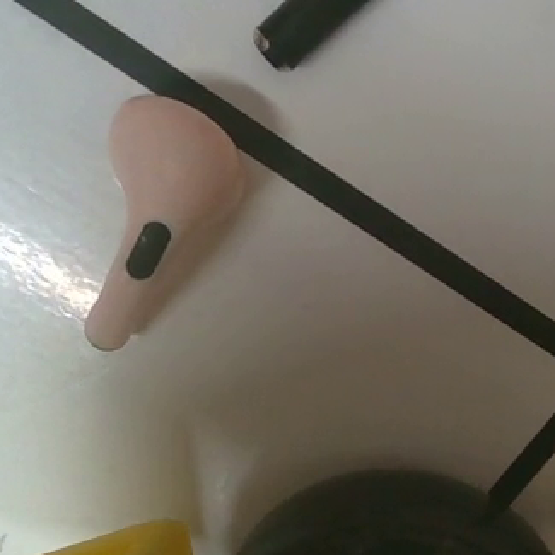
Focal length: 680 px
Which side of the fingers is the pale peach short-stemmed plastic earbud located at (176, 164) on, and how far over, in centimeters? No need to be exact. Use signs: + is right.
-2
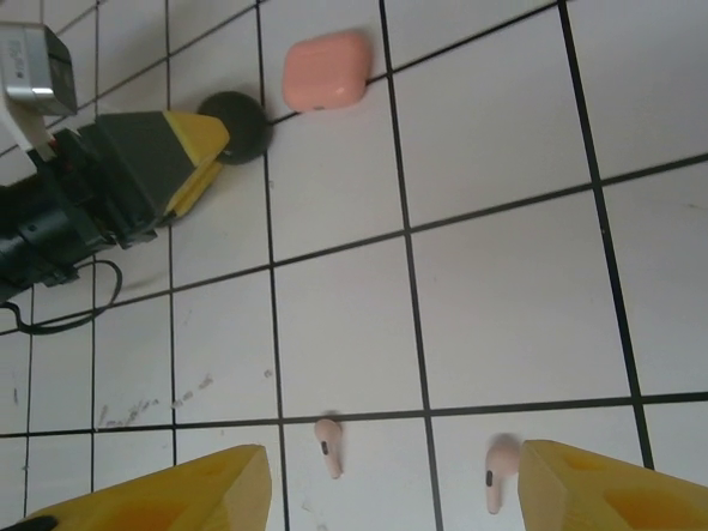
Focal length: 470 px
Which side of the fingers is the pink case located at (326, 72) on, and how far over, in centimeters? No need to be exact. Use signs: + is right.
-4
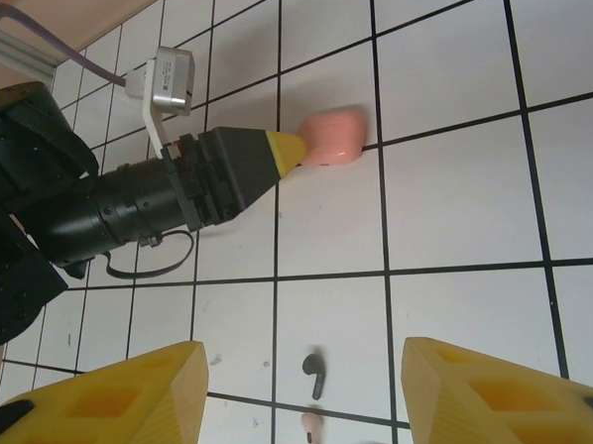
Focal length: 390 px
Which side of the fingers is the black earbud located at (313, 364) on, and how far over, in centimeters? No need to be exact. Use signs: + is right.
1
